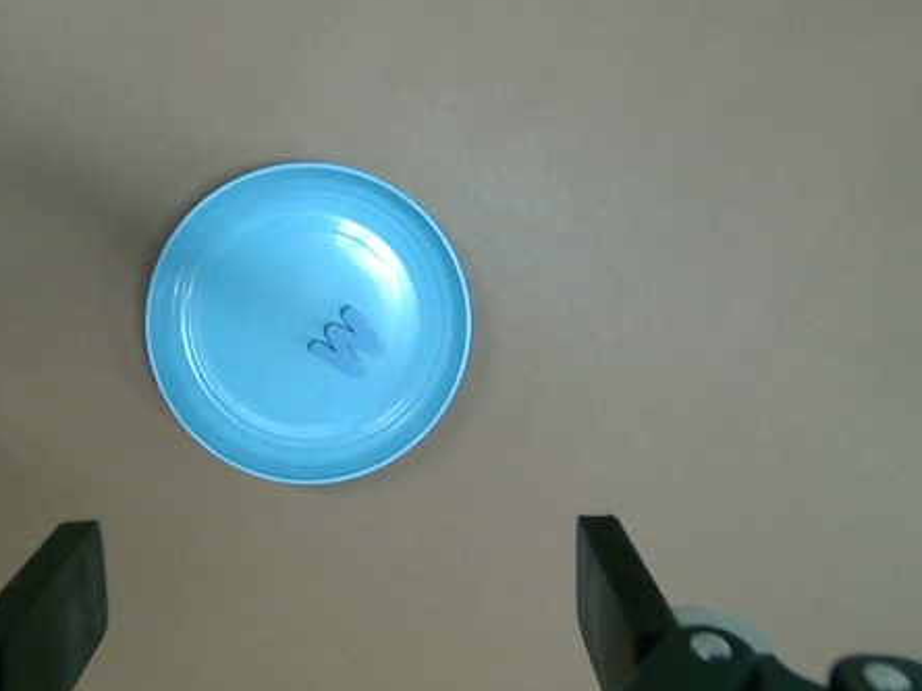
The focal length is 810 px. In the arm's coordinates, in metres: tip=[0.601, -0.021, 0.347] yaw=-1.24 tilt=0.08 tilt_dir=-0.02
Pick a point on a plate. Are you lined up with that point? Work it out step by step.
Plate: pixel (198, 355)
Going straight down, the gripper lands at: (357, 309)
Offset right in the image ≈ -0.099 m
Offset up in the image ≈ -0.027 m
Image right, in the arm's axes = (cos(yaw), sin(yaw)) = (cos(-1.24), sin(-1.24)) = (0.325, -0.946)
Image up, in the arm's axes = (-sin(yaw), cos(yaw)) = (0.946, 0.325)
Move = offset right × image right + offset up × image up = -0.099 × (0.325, -0.946) + (-0.027) × (0.946, 0.325) = (-0.058, 0.085) m
Goal = tip + move = (0.601, -0.021) + (-0.058, 0.085) = (0.543, 0.064) m
Distance to move = √((-0.058)² + 0.085²) = 0.103 m
Lined up (within 0.02 m)? 0.103 ≥ 0.02, so no
